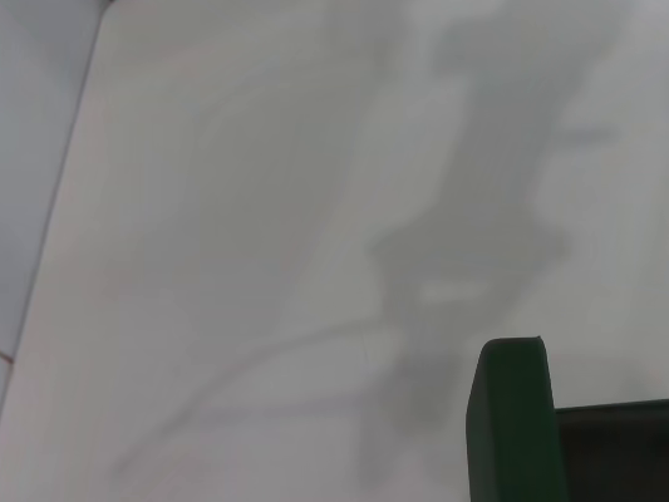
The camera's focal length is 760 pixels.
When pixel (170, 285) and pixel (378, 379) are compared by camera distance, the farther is pixel (170, 285).
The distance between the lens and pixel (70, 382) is 46.4 cm.
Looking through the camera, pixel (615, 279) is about 33.1 cm away.
